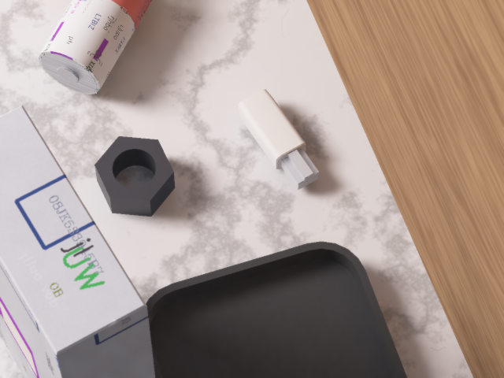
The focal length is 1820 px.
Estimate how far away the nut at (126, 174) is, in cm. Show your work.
Real span ~ 3.6 cm
Edge pixels: (96, 172), (174, 179)
Span in pixels = sqrt((174 - 96)**2 + (179 - 172)**2) = 78 px
Distance = focal length * real span / span in pixels = 1820 * 3.6 / 78 = 84.0 cm
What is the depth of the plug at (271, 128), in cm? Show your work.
Real span ~ 5.1 cm
Edge pixels: (249, 96), (309, 183)
Span in pixels = sqrt((309 - 249)**2 + (183 - 96)**2) = 106 px
Distance = focal length * real span / span in pixels = 1820 * 5.1 / 106 = 87.6 cm
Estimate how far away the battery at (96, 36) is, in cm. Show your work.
Real span ~ 3.2 cm
Edge pixels: (62, 16), (121, 51)
Span in pixels = sqrt((121 - 62)**2 + (51 - 16)**2) = 69 px
Distance = focal length * real span / span in pixels = 1820 * 3.2 / 69 = 84.4 cm
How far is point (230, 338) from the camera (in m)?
0.821
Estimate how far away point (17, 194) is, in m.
0.674
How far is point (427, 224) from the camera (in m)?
0.811
